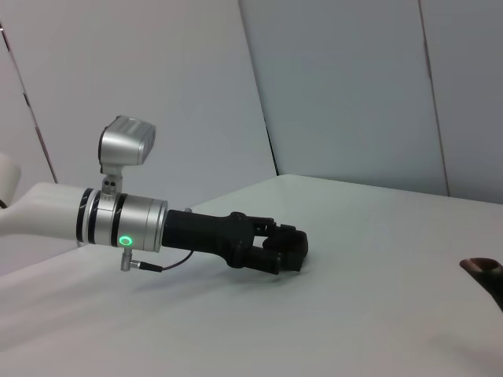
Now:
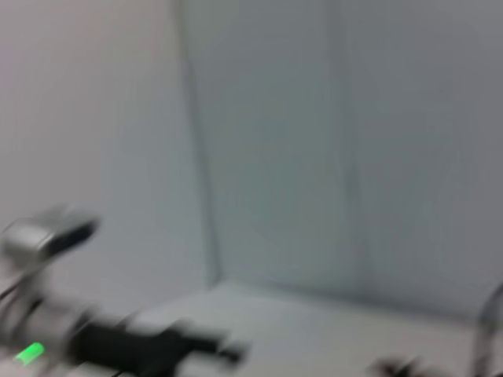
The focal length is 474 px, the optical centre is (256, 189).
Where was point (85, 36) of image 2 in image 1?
out of view
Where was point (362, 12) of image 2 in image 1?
out of view
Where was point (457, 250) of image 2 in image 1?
out of view
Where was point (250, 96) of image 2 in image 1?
out of view
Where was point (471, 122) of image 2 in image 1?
out of view
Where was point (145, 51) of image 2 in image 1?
out of view
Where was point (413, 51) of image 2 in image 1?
out of view
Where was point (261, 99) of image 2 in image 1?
out of view
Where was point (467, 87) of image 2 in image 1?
out of view
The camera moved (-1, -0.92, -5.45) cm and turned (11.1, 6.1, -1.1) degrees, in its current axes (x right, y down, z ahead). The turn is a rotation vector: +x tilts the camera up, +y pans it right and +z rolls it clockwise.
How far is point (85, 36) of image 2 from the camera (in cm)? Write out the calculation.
Match in image 1: out of view, so can't triangulate
Estimated depth ≈ 92.1 cm
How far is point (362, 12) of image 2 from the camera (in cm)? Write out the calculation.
Match in image 1: out of view, so can't triangulate
Estimated depth ≈ 78.4 cm
